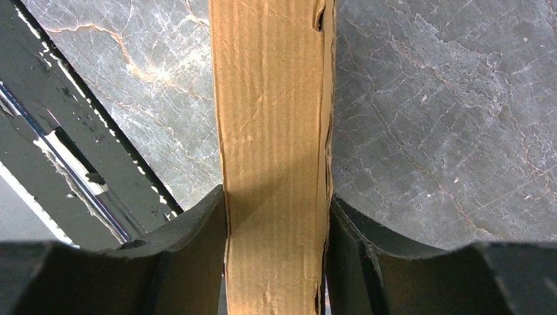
depth reading for the spot at (60, 170) (cm)	26.4
the spot at (203, 172) distance from lens (cm)	25.1
the spot at (378, 293) z-depth (cm)	6.0
which farther the spot at (318, 44) vs the spot at (259, 235)	spot at (259, 235)
estimated depth of the spot at (243, 153) (cm)	13.0
the spot at (214, 247) z distance from camera (cm)	10.2
